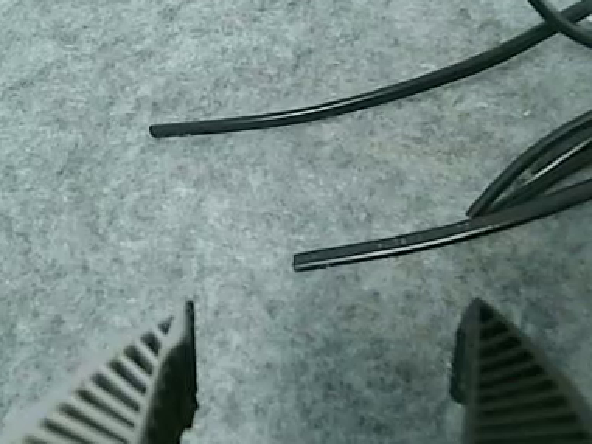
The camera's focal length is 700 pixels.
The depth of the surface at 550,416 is 0.097 meters.
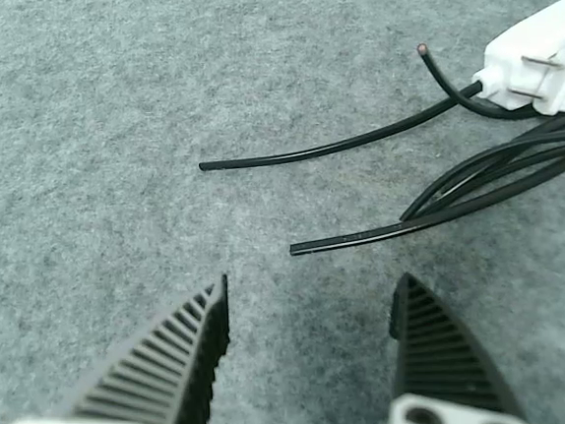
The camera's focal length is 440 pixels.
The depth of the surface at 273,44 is 0.211 meters.
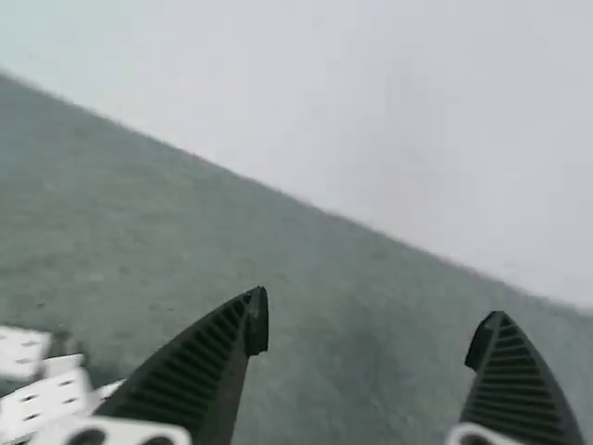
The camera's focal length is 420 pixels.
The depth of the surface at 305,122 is 0.425 meters.
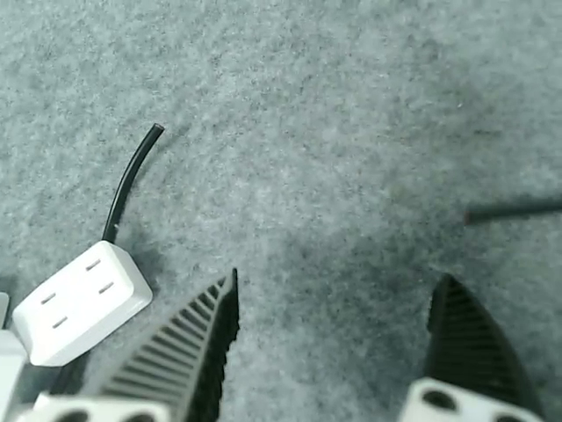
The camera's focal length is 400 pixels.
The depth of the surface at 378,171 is 0.147 meters.
